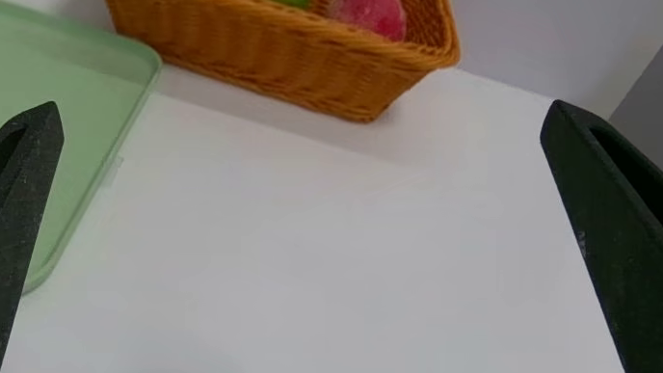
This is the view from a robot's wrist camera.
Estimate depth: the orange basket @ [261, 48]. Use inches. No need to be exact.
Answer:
Looks like 18 in.
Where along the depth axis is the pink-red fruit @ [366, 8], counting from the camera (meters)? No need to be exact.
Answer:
Roughly 0.51 m from the viewpoint.
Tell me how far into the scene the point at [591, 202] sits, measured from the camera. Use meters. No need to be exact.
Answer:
Looks like 0.11 m.
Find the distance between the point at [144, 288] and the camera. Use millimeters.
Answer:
Estimated at 320 mm.
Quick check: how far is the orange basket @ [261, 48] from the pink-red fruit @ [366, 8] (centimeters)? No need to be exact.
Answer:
About 10 cm.
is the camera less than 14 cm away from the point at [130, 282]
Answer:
no
